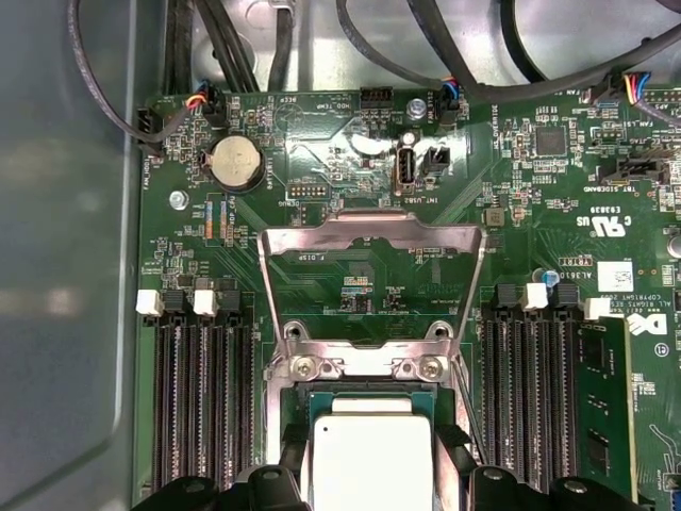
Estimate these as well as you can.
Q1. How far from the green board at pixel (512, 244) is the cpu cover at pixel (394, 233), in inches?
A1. 1.8 in

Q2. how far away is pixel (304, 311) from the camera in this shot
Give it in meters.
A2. 0.162 m

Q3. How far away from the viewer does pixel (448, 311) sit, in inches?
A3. 6.3 in

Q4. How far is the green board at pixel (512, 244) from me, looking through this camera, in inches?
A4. 6.3 in

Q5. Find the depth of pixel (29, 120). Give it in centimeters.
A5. 11.5 cm

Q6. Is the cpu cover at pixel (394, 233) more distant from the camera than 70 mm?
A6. yep

